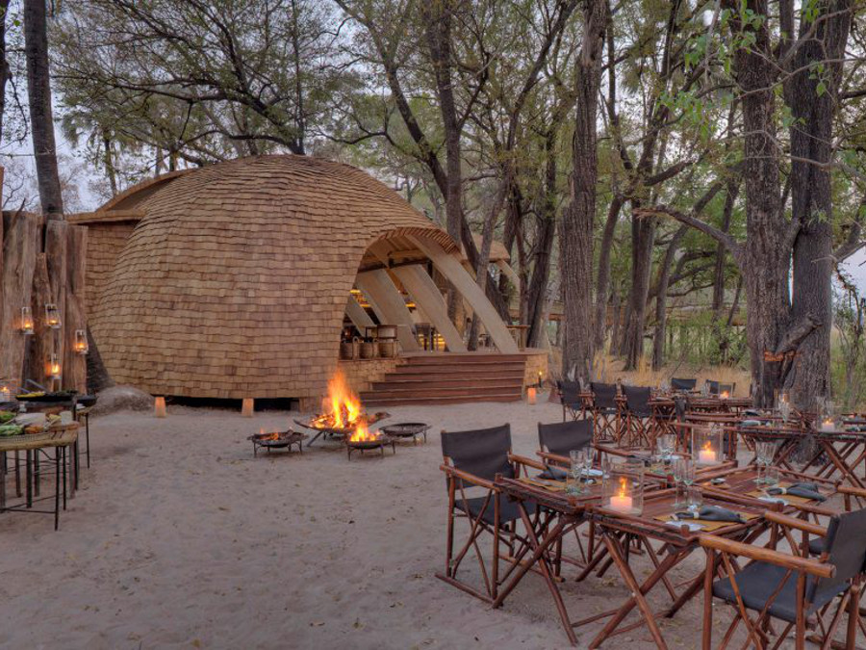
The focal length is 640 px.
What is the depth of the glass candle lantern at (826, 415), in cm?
630.1
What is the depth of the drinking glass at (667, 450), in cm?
444.1
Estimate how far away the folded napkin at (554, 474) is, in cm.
404.1
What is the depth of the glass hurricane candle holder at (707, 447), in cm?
432.4
